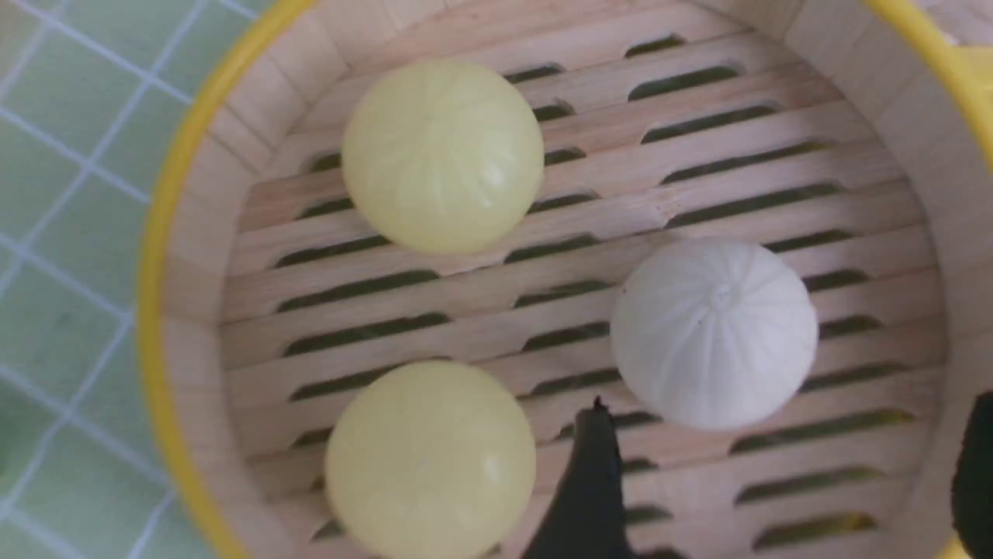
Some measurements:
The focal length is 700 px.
can see the white bun - Yes.
slats (x, y) - x=543, y=271
